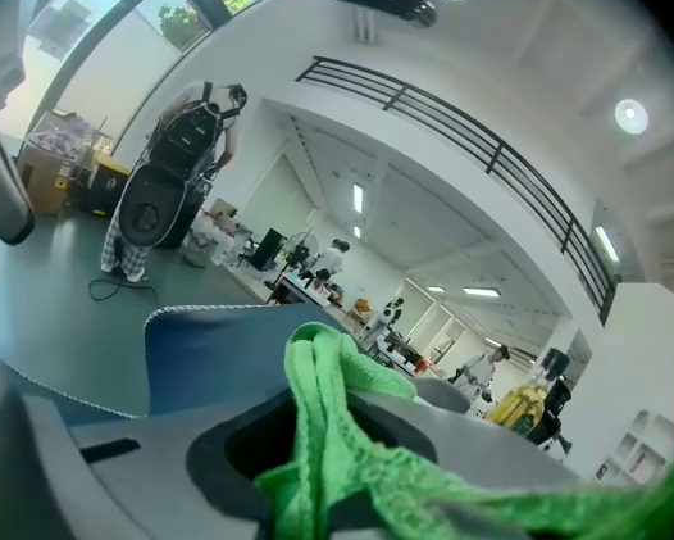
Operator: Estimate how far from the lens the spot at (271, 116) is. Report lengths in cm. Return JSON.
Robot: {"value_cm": 266.6}
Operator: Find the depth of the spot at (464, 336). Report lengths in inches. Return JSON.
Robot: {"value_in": 224.4}
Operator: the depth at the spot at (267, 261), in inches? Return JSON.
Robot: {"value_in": 183.4}
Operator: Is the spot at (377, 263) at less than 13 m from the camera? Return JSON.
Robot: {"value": true}
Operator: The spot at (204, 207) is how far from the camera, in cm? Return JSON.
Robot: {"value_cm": 267.5}
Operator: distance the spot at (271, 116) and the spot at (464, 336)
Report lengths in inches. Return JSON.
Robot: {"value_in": 302.0}
